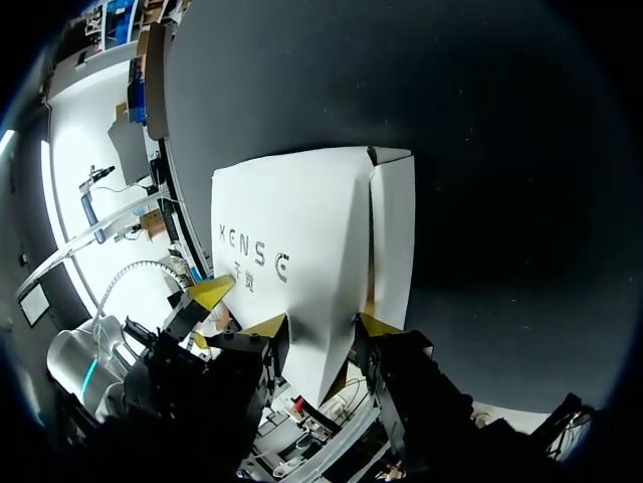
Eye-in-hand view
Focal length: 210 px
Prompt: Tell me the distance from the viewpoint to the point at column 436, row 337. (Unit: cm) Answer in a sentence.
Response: The camera sees the point at column 436, row 337 at a depth of 13.5cm.

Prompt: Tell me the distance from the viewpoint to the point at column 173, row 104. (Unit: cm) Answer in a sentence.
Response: The camera sees the point at column 173, row 104 at a depth of 37.6cm.

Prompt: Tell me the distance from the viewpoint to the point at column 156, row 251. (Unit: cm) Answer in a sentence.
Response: The camera sees the point at column 156, row 251 at a depth of 242.0cm.

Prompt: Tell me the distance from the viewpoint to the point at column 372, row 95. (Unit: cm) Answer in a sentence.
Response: The camera sees the point at column 372, row 95 at a depth of 9.8cm.

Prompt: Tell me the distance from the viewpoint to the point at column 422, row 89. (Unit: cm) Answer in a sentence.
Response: The camera sees the point at column 422, row 89 at a depth of 7.9cm.

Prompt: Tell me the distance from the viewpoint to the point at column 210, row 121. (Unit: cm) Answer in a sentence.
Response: The camera sees the point at column 210, row 121 at a depth of 24.6cm.

